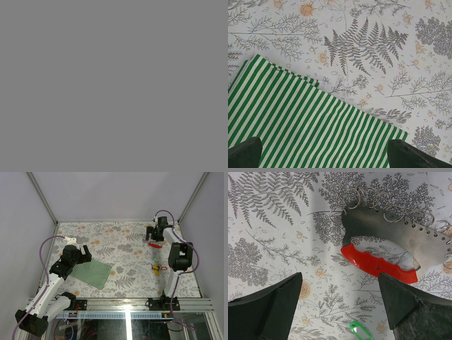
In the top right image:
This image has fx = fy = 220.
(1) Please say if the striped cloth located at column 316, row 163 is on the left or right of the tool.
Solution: left
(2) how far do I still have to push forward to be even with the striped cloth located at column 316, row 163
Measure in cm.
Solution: approximately 7.0 centimeters
